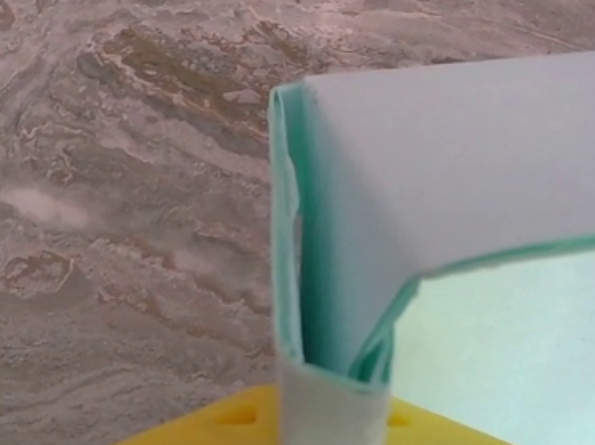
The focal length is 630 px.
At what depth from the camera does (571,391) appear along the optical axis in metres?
0.132

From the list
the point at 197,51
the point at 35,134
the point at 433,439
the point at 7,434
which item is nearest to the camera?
the point at 433,439

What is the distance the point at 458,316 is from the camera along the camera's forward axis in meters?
0.115

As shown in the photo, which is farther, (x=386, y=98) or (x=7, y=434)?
(x=7, y=434)

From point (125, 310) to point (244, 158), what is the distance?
8.1cm

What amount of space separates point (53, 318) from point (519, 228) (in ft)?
0.603

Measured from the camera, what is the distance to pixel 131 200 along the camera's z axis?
9.47 inches

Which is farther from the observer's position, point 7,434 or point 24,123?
point 24,123

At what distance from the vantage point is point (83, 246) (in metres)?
0.227

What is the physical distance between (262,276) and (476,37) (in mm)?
193

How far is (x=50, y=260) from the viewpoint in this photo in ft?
0.726

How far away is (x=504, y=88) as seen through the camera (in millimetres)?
93

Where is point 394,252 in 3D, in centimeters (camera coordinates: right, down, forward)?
(1.0, 0.3, 6.5)

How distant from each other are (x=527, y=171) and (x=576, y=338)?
0.065 meters

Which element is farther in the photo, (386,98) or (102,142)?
(102,142)

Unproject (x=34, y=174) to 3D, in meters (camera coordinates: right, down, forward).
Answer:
(-0.099, -0.018, 0.236)

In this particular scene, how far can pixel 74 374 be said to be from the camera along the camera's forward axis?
0.676ft

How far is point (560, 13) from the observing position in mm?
369

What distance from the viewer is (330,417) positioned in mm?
60

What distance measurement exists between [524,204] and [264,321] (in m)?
0.170

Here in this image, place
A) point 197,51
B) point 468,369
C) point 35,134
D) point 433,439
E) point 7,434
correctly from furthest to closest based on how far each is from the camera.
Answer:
point 197,51
point 35,134
point 7,434
point 468,369
point 433,439

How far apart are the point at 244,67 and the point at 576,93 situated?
8.39 inches

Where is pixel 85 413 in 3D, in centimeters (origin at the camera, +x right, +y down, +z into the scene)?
(-6.7, 6.0, 20.1)
